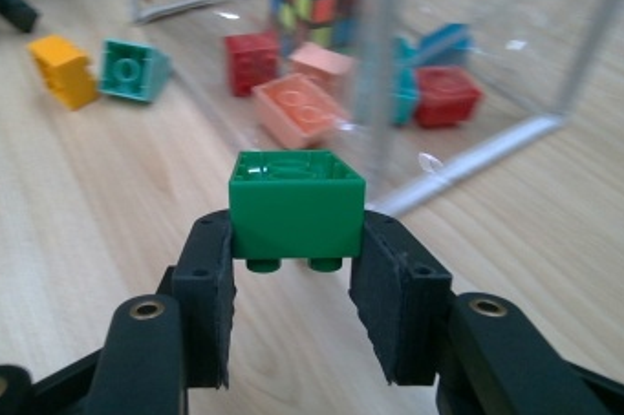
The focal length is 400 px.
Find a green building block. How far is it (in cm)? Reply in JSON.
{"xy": [295, 189], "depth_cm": 9.1}
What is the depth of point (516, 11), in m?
0.34
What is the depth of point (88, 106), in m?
0.25
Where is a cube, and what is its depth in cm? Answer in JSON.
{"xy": [451, 94], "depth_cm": 22.8}
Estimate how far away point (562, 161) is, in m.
0.23
